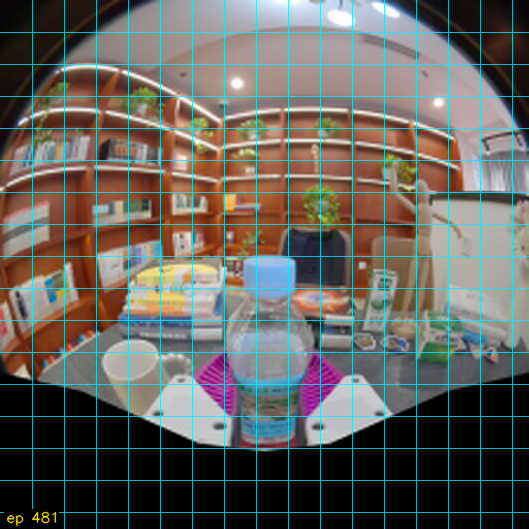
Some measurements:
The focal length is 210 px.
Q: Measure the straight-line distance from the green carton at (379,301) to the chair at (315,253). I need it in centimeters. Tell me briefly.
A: Estimated: 62.8 cm.
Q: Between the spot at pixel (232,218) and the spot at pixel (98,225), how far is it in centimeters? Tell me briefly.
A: approx 177.0 cm
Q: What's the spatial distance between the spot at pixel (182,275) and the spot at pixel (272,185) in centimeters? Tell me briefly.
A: Somewhere around 219.3 cm.
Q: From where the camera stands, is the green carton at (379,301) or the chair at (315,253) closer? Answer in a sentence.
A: It looks like the green carton is nearer.
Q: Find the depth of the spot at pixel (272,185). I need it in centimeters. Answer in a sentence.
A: I'd say 237.5 cm.
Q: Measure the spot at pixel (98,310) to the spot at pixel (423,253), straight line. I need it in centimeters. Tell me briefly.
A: Somewhere around 169.6 cm.
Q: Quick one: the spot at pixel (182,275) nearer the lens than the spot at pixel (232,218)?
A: Yep
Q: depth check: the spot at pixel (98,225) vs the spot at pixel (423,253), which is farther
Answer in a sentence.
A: The spot at pixel (98,225) is further.
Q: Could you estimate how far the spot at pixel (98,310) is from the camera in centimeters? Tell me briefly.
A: 104.9 cm, roughly.
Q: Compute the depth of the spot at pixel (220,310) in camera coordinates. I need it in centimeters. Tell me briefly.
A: Close to 42.1 cm.
